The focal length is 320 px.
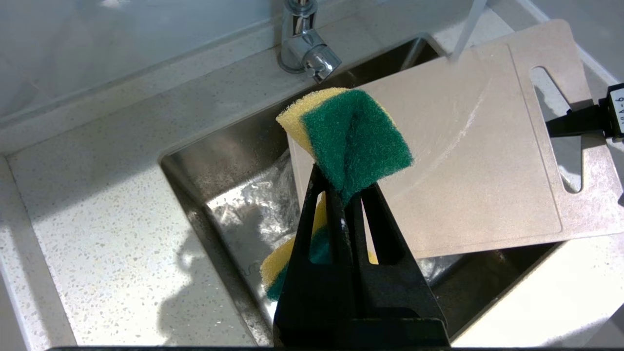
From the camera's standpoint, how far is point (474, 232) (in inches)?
14.20

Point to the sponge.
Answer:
(351, 141)

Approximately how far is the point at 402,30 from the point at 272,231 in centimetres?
45.4

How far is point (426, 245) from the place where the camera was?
37.4 centimetres

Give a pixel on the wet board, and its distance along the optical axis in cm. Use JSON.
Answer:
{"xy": [478, 156], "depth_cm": 37.5}

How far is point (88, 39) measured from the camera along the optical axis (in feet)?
1.26

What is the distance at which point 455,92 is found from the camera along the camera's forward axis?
0.40 metres

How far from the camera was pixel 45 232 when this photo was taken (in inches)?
13.81

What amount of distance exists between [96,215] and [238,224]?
0.890ft

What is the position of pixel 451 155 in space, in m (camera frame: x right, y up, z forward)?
(0.170, 0.030, 0.388)

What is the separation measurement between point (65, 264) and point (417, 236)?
39.3cm

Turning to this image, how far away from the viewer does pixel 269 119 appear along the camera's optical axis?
528mm

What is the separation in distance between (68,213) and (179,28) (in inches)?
10.85

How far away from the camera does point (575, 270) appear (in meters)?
0.43

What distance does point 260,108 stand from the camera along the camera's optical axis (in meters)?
0.50

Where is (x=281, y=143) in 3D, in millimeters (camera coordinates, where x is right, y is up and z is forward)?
(-58, 71, 608)

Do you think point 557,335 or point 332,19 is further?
point 332,19
